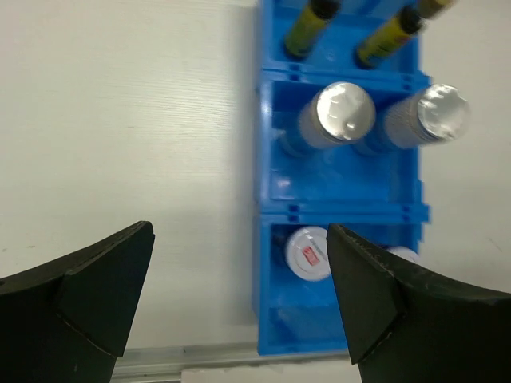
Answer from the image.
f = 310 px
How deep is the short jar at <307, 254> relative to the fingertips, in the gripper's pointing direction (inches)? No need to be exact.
Around 4 in.
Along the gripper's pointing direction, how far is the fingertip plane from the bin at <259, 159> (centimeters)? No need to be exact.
Around 16 cm.
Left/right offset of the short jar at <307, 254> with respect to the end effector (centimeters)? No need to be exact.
7 cm to the right.
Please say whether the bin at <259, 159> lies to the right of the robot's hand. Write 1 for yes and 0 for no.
1
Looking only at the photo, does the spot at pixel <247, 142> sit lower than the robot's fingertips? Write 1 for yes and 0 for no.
0.
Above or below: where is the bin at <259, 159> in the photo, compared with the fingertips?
Above.
